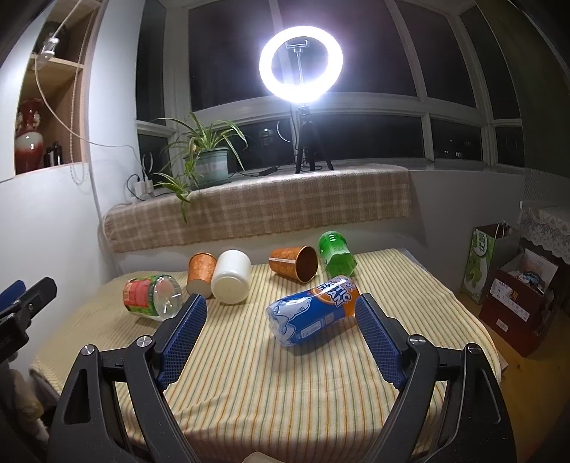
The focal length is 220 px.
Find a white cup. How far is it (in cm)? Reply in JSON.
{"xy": [231, 277], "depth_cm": 36.7}
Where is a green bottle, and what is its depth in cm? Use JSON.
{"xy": [337, 254], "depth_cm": 40.7}
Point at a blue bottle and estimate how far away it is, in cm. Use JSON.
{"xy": [314, 315], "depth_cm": 26.4}
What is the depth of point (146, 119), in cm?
94.9
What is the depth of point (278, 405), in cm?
18.7
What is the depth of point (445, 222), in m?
0.537
